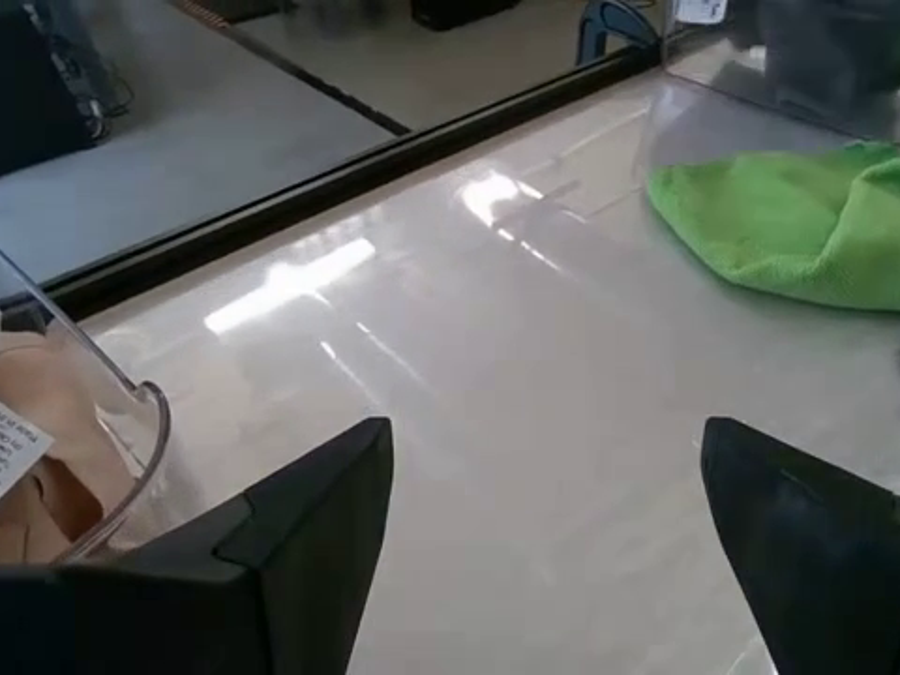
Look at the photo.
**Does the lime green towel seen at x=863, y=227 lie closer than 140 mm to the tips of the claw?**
No.

